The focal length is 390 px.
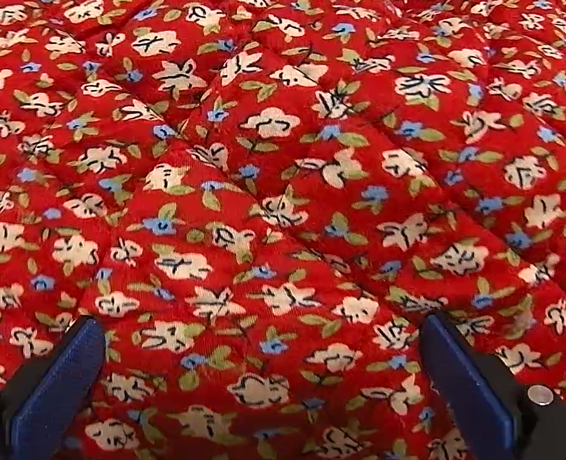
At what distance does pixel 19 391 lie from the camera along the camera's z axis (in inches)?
2.65

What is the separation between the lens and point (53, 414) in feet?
0.237

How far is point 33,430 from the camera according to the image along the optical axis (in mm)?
63

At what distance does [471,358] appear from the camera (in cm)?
8.8
